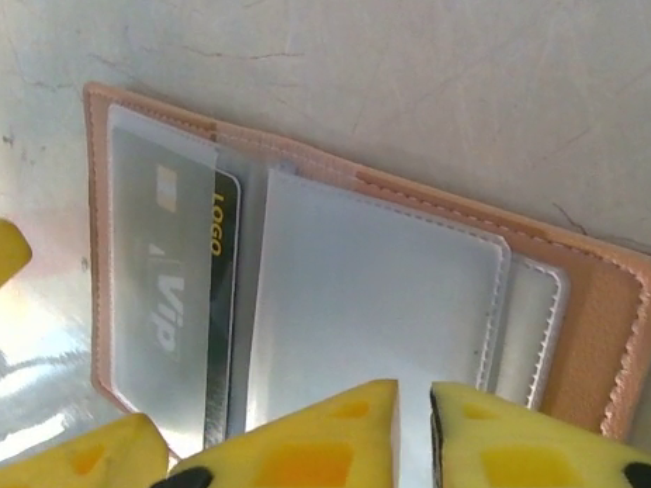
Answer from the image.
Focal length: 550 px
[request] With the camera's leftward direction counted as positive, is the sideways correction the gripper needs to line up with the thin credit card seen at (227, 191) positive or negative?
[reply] positive
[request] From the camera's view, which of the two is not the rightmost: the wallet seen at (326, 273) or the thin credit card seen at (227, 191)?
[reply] the thin credit card
